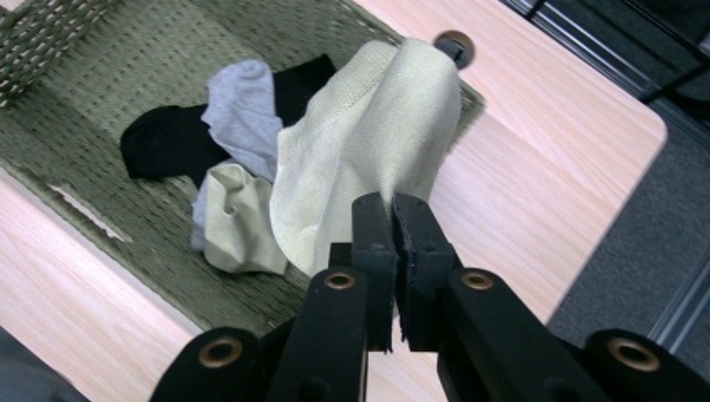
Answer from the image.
Depth of the woven basket at 101,67 from the viewer? No need to be exact.
Answer:
39 cm
Depth of the grey sock at 243,104 from the viewer? No need to be exact.
Answer:
37 cm
Depth of the black garment at 158,143 from the viewer? No need to be exact.
Answer:
37 cm
Depth of the spot at pixel 478,86 from the viewer? No need to be exact.
Answer:
41 cm
Depth of the spot at pixel 466,151 from the viewer? No need to be exact.
Answer:
39 cm
Depth of the spot at pixel 382,181 from the viewer? No need to be exact.
Answer:
12 cm
How far apart are the black garment at 158,143 and the spot at pixel 478,86 in real space, point to point? No need to be exact.
Answer:
35 cm
